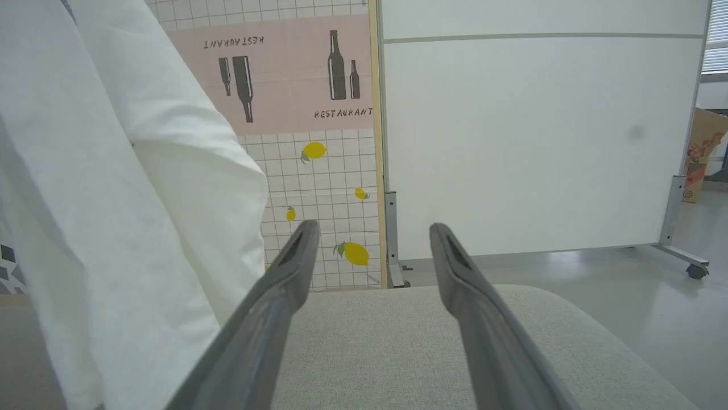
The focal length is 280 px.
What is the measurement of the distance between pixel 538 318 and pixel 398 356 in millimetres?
215

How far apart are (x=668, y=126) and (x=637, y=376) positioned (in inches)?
45.50

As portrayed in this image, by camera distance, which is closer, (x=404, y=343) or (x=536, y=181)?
(x=404, y=343)

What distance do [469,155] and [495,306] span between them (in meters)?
1.03

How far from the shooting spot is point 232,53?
79.1cm

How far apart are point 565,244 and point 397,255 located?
66.8 centimetres

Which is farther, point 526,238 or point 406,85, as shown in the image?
point 526,238

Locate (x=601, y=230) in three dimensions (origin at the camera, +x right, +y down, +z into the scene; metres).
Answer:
(0.942, 0.104, 1.075)

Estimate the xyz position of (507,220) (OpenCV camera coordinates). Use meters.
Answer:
(0.560, 0.065, 1.076)

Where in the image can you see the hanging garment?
[114, 228]

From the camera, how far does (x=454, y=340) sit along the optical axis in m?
0.34

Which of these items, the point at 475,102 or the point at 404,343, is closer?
the point at 404,343

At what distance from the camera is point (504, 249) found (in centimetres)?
110.8

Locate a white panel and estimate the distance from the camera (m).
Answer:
(540, 143), 0.994 m

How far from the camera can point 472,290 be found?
7.5 cm

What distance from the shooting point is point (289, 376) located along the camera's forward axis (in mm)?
294

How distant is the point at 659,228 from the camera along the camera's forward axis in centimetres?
106.4

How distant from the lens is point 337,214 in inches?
35.89

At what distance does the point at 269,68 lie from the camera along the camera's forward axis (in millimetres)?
801
